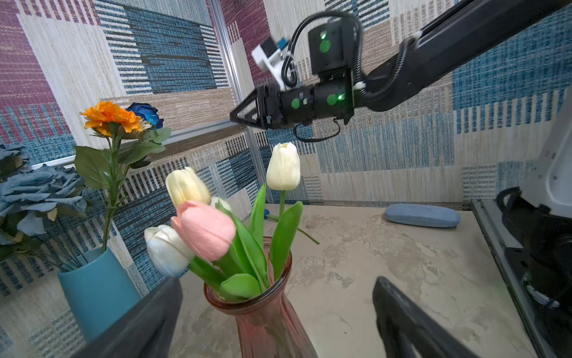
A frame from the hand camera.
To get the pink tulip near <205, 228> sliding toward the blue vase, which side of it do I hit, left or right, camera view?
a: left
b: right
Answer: b
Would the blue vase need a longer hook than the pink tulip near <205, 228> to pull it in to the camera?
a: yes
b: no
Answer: a
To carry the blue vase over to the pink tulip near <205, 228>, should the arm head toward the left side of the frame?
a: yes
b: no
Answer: b
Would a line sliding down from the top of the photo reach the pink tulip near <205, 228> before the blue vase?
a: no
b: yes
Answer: b
